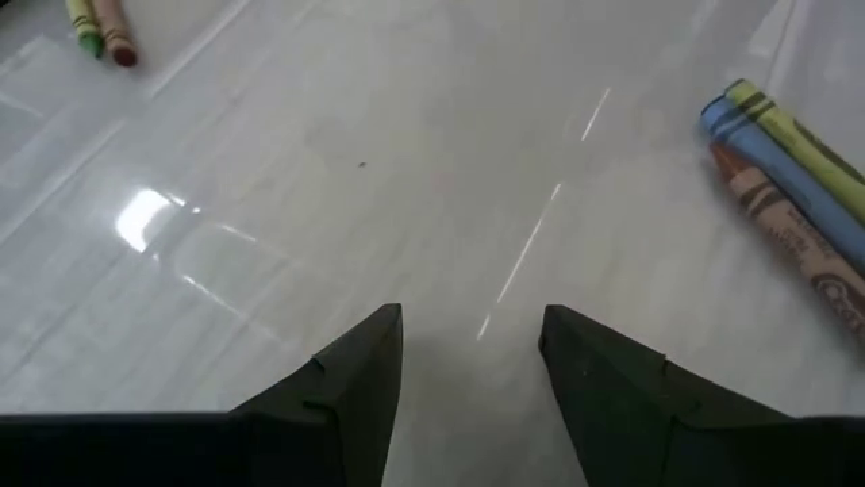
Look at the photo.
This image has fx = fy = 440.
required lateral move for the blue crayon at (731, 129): right
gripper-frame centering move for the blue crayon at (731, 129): right 0.074 meters / up 0.045 meters
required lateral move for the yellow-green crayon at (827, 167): right
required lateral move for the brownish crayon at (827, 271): right
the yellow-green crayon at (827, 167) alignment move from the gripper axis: right 0.094 meters / up 0.036 meters
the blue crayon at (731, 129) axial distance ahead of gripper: 0.031 meters
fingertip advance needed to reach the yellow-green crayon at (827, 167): 0.019 meters
